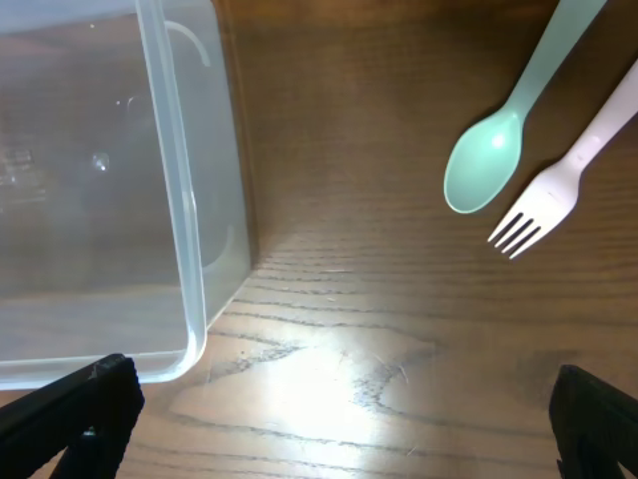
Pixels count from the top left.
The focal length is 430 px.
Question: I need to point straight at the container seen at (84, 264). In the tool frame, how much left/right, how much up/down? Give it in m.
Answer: 0.162 m left, then 0.056 m down

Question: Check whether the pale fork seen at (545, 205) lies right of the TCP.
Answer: yep

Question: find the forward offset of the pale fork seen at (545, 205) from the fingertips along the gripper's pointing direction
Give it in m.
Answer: 0.141 m

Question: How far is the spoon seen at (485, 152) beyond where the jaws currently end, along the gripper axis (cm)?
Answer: 15.2 cm

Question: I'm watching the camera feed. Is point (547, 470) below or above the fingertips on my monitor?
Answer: below

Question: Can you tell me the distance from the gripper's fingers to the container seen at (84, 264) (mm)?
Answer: 239 mm

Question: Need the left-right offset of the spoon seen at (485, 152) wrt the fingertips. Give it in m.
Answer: 0.076 m right

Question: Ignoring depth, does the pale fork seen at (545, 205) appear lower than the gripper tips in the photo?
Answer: nope

